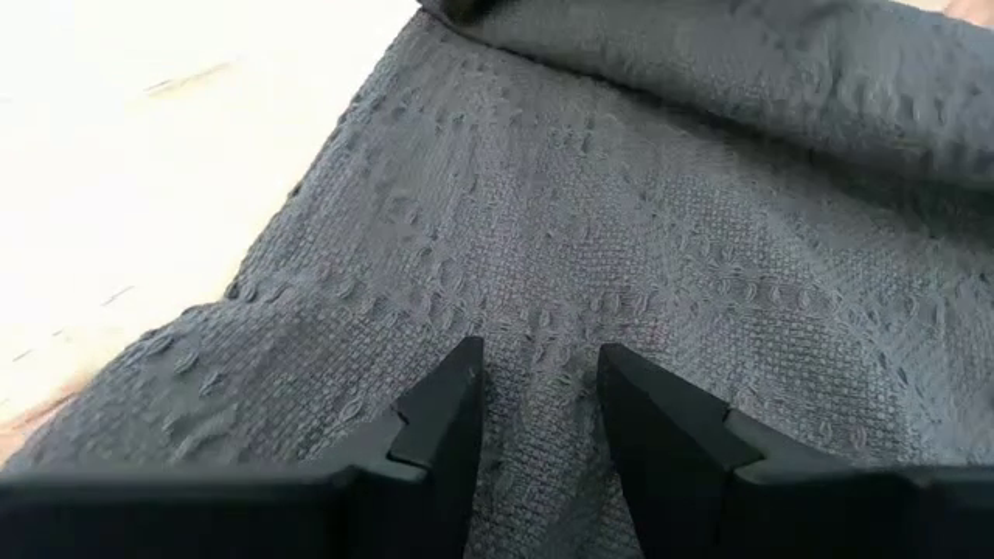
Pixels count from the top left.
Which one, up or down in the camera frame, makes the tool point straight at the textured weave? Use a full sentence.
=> For the jaws to point directly at the textured weave, the camera frame direction is up.
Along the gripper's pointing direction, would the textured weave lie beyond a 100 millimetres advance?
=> no
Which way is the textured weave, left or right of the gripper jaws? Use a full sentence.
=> The side of the gripper that the textured weave is on is the right.
